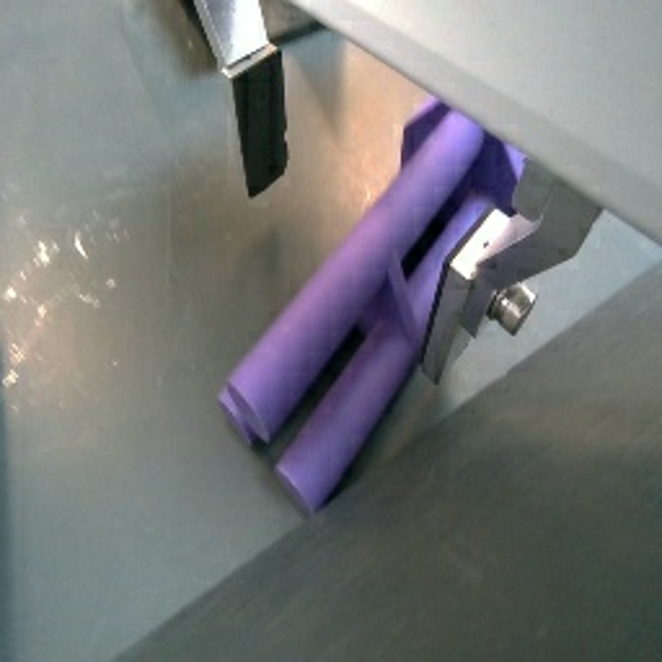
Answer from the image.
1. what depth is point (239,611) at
0.092 m
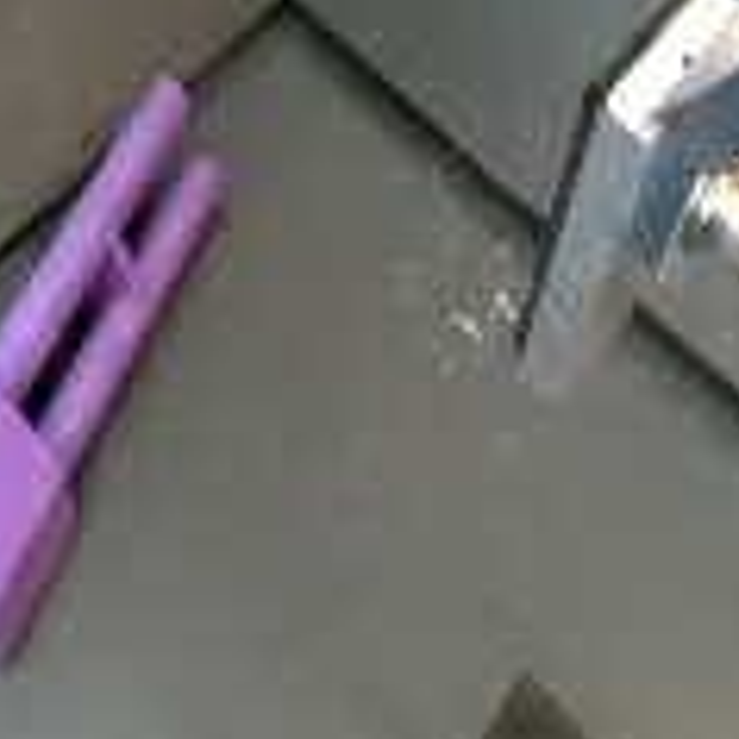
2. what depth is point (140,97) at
0.364 m
